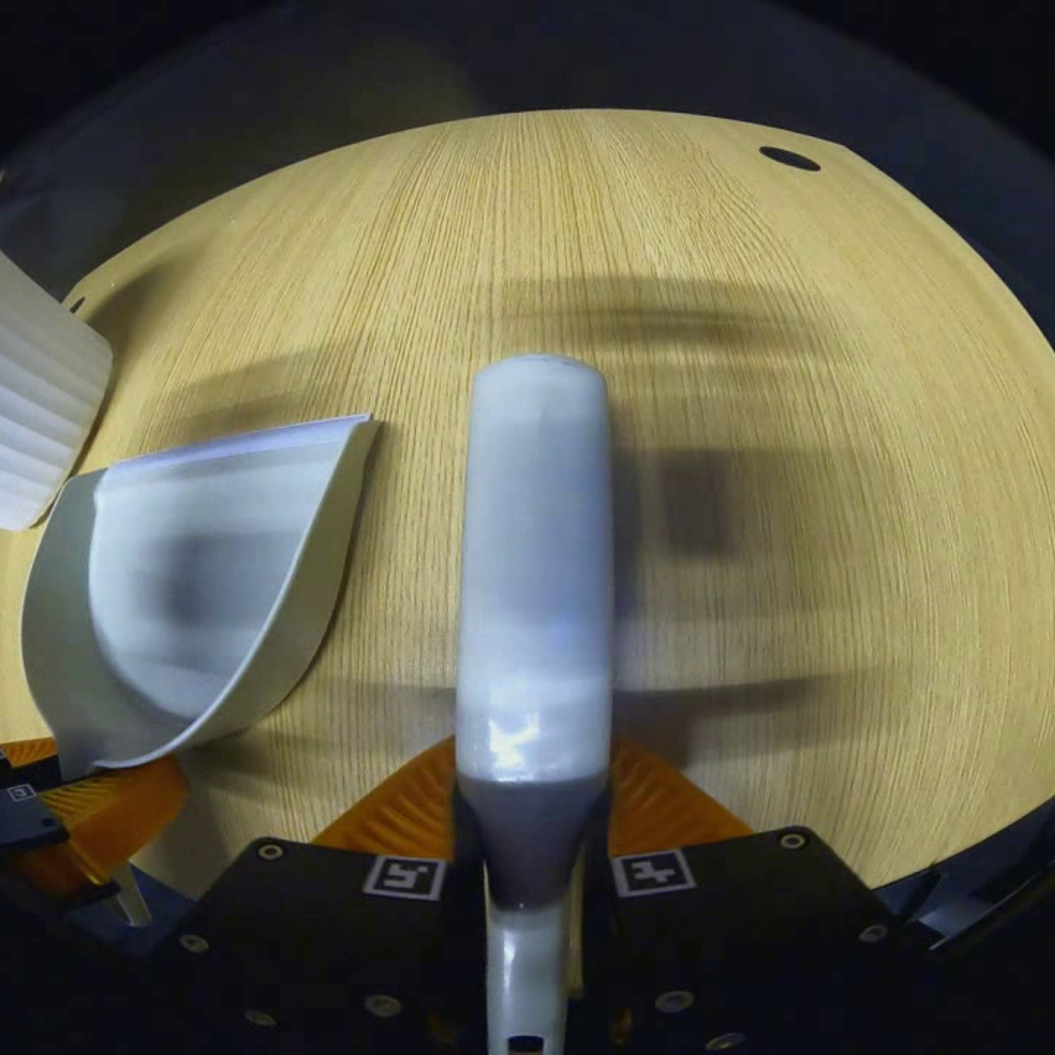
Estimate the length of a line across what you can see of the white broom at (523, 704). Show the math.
Real size ≈ 3.6 cm
Opposite edges: (456, 704), (611, 706)
Apparent size = √((611 - 456)² + (706 - 704)²) = 155 px
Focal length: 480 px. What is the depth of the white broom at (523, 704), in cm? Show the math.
Depth = focal length × real size / apparent size = 480 × 3.6 / 155 = 11.1 cm
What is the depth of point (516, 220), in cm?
18.8
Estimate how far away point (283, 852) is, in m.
0.072
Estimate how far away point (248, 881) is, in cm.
6.1
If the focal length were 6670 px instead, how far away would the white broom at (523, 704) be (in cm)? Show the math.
Depth = focal length × real size / apparent size = 6670 × 3.6 / 155 = 154.9 cm
